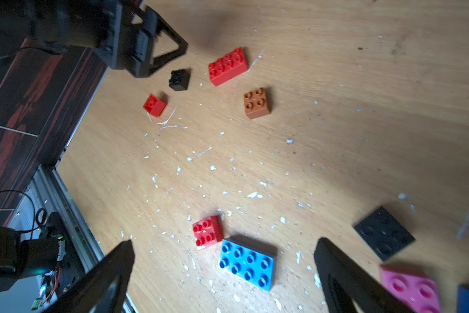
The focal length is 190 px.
> If this image were spun half a turn, would the gripper appear left of the orange-brown brick at (256, 106)?
No.
> For a person standing where the camera is and facing the same way, which hand, left or right, is farther from the pink square brick at (413, 288)?
Left.
> Someone faces the lens and wants the orange-brown brick at (256, 106). Starting from the pink square brick at (413, 288), which way should they reach, their right or left?
Right.
